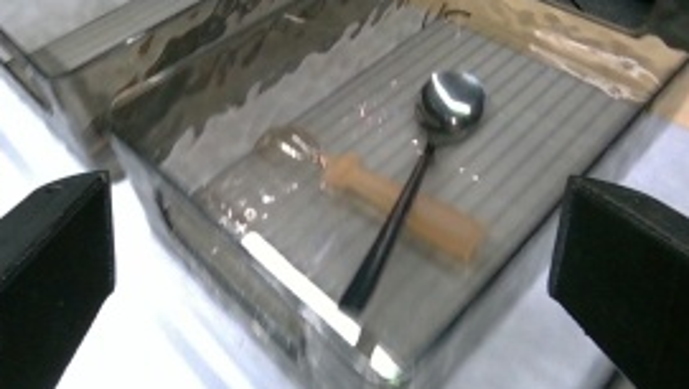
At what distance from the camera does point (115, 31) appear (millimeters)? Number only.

370

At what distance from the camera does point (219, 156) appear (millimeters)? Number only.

283

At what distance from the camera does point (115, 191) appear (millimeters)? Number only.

284

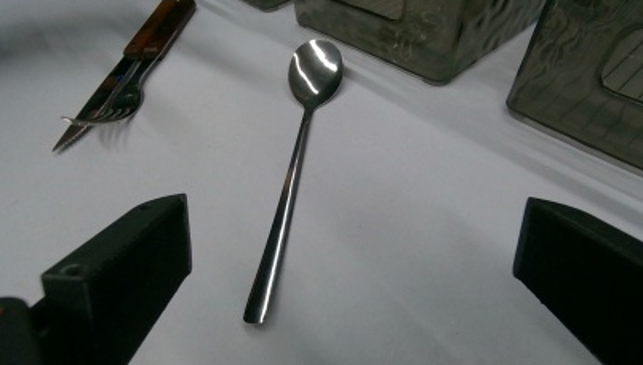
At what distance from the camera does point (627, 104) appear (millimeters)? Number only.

153

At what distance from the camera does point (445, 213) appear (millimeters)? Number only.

156

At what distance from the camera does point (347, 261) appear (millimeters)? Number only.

145

